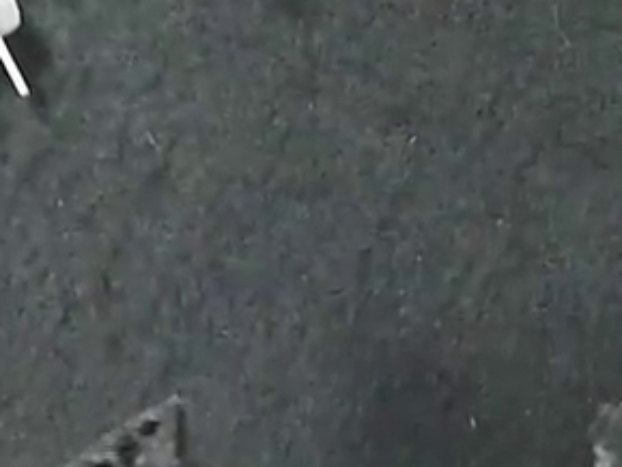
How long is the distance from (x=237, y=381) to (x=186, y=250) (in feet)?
0.080

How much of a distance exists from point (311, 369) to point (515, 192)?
46mm

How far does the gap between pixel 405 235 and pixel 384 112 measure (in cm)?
2.2

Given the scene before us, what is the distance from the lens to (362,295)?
0.166 meters

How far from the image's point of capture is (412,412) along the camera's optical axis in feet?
0.533

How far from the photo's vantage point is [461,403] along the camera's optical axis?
16.3cm

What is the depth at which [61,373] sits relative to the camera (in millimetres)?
164

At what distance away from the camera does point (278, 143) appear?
0.171 meters

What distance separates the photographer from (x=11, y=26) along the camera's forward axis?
0.174 metres

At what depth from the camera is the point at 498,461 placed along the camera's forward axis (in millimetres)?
161

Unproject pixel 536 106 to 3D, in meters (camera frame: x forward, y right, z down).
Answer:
(0.172, 0.039, -0.022)

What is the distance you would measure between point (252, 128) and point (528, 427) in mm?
69

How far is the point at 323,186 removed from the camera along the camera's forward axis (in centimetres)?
17.0

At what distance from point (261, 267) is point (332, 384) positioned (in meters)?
0.023

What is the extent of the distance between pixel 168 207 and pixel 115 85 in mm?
24

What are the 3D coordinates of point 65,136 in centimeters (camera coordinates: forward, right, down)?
(17.2, -4.3, -1.7)

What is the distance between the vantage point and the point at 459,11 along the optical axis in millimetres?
176

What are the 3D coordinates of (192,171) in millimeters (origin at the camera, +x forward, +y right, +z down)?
(170, -21, -11)
